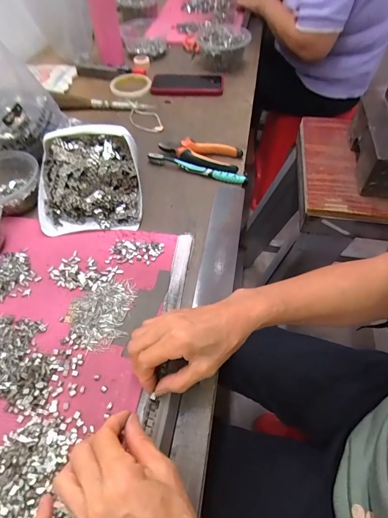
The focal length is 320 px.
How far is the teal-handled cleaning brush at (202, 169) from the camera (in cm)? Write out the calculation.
Edges: (147, 156), (246, 182)
Real span across the line of sight: about 18.1 cm
Apparent span = sqrt((246 - 147)^2 + (182 - 156)^2) = 102 px
Distance = focal length * real span / apparent span = 320 * 18.1 / 102 = 56.8 cm
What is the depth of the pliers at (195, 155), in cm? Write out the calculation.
Edges: (158, 145), (241, 157)
Real span across the line of sight: about 15.4 cm
Apparent span = sqrt((241 - 158)^2 + (157 - 145)^2) = 84 px
Distance = focal length * real span / apparent span = 320 * 15.4 / 84 = 58.7 cm
